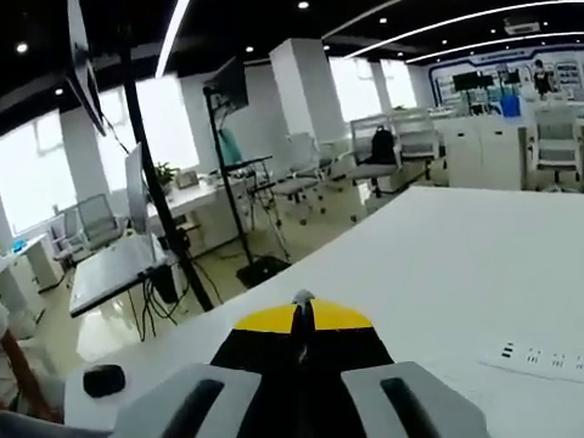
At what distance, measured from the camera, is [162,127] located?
384.7 cm

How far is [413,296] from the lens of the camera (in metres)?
0.394

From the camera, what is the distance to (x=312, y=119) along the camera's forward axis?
392.9cm

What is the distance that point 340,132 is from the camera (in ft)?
14.026

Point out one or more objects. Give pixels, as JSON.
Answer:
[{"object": "white power strip", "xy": [567, 360]}]

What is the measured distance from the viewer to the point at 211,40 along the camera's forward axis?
128.51 inches

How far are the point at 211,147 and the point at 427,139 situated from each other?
3572 millimetres

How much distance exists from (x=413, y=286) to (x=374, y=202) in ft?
8.303

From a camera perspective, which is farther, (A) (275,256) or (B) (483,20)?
(B) (483,20)

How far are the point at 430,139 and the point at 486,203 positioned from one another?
79.66 inches

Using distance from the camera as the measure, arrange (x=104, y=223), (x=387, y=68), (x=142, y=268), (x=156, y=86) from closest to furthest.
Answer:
(x=142, y=268) < (x=104, y=223) < (x=156, y=86) < (x=387, y=68)

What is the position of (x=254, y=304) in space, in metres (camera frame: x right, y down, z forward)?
(-0.075, 0.175, 0.501)

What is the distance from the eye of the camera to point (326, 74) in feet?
13.098

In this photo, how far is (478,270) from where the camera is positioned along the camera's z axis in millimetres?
376

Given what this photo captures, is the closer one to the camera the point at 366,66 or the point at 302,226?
the point at 302,226

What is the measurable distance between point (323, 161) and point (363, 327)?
11.431ft

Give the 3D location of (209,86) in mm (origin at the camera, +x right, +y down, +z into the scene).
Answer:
(-585, -912, 1574)

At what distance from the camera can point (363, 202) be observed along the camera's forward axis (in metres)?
3.067
